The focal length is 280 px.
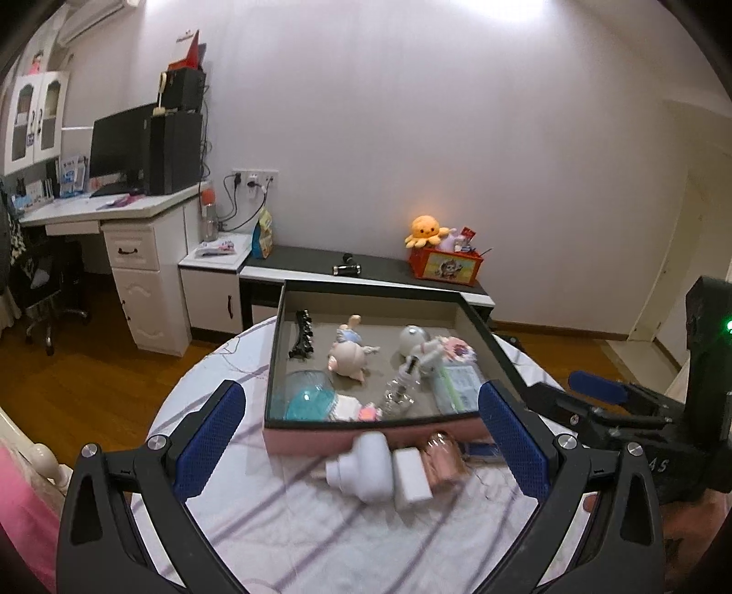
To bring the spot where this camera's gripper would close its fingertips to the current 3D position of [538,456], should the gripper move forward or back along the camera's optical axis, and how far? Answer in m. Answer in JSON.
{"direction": "back", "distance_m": 0.071}

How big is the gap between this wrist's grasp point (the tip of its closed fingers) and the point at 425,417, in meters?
0.131

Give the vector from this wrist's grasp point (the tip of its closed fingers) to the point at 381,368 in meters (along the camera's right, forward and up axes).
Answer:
(0.028, 0.219, -0.050)

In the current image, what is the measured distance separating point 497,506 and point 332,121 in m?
1.433

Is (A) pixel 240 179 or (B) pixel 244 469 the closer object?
(B) pixel 244 469

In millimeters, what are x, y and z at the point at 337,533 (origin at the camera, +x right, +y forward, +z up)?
(-17, 171, -190)

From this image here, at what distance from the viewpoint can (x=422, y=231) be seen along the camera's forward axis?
1.277 m

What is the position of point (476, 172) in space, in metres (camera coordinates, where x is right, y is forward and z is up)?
(0.611, 1.279, 0.676)

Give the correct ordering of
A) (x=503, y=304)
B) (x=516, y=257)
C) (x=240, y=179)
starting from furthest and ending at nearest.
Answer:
(x=503, y=304) → (x=516, y=257) → (x=240, y=179)

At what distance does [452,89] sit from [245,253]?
1.292 metres

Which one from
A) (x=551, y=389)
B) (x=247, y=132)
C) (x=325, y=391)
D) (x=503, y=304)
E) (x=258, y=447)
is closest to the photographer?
(x=551, y=389)

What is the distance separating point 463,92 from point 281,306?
1.408m

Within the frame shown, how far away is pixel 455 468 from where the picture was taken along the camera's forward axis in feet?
0.683

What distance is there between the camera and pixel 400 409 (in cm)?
28.7

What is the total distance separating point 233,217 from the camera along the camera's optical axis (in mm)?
1335

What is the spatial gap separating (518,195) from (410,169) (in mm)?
652

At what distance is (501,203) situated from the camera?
136.9 centimetres

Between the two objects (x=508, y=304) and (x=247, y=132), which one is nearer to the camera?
(x=247, y=132)

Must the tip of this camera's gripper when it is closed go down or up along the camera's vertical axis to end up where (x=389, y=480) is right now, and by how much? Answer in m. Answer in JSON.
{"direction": "down", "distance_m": 0.108}

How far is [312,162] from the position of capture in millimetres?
1239

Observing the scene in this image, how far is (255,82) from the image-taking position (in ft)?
3.242

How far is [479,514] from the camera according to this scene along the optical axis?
7.56 inches

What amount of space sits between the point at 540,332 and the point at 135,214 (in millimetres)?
2561

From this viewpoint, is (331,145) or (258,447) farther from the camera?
(331,145)

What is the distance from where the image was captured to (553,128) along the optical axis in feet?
3.635

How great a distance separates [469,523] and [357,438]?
139 mm

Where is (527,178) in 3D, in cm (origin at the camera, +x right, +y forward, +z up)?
(95.2, 128.6, 69.3)
